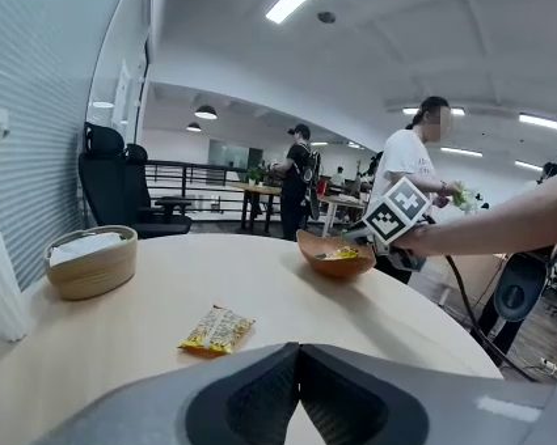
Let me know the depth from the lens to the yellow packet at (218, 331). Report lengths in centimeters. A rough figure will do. 25 cm
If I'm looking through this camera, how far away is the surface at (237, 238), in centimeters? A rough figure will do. 71 cm
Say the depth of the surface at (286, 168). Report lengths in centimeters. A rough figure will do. 241 cm
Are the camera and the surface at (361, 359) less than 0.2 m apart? yes
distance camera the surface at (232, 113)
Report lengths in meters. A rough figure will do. 4.07 m
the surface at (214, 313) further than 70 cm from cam no
